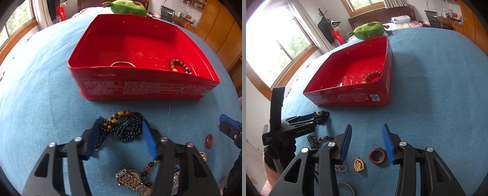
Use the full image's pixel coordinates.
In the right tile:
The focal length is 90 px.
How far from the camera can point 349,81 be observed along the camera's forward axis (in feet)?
0.92

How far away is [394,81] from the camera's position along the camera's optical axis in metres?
0.21

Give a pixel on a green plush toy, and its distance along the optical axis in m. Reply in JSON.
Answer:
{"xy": [370, 30], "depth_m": 0.393}

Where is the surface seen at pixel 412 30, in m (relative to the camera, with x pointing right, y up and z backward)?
(0.265, 0.429, -0.373)

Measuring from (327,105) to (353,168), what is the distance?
0.18 metres

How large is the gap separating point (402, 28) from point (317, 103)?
2.119 ft

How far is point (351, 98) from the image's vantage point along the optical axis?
0.19 metres

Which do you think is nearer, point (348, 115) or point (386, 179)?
point (386, 179)

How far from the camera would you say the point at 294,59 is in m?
1.17

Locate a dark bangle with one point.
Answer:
(347, 187)

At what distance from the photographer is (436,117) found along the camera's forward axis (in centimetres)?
13.0

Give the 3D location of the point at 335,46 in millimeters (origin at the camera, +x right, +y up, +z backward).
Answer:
(-807, 1458, -1976)

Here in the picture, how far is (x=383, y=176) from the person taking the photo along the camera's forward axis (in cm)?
11.5

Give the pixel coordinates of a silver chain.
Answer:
[341, 167]

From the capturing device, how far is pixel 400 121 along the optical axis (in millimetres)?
157

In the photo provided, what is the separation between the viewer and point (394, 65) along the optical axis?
0.801ft

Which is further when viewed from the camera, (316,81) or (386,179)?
(316,81)

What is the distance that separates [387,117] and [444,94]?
0.13 meters

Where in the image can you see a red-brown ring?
(377, 155)

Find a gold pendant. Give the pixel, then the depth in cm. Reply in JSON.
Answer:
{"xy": [358, 164], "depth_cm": 13.7}

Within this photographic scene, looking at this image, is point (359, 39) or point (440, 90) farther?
point (359, 39)

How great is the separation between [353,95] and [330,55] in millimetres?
280
